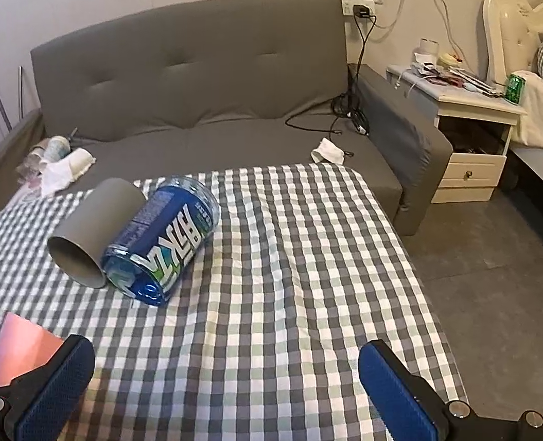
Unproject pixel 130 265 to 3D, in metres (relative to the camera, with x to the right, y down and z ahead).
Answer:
(-0.108, 0.034, 0.225)

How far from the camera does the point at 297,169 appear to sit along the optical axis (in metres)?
0.413

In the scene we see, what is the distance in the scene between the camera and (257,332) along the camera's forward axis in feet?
0.782

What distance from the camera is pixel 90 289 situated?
0.268 meters

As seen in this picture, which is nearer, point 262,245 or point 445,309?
point 262,245

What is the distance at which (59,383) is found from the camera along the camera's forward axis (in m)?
0.066

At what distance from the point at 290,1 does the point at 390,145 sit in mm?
580

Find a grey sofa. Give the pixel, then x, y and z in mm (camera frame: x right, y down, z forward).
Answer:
(207, 82), at (-204, -473, 989)

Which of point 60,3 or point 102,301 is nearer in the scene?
point 102,301

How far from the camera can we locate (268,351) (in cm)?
22.5

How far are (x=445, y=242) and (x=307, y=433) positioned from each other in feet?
3.383

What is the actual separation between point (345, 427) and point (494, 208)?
4.551 feet

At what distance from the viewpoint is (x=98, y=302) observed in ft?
0.841

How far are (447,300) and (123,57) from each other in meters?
1.299

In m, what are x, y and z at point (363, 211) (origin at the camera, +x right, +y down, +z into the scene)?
(0.104, -0.011, 0.349)

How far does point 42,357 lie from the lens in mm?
151

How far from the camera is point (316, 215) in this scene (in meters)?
0.348

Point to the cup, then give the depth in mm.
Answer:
[19, 355], 141 mm

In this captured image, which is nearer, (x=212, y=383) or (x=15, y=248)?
(x=212, y=383)
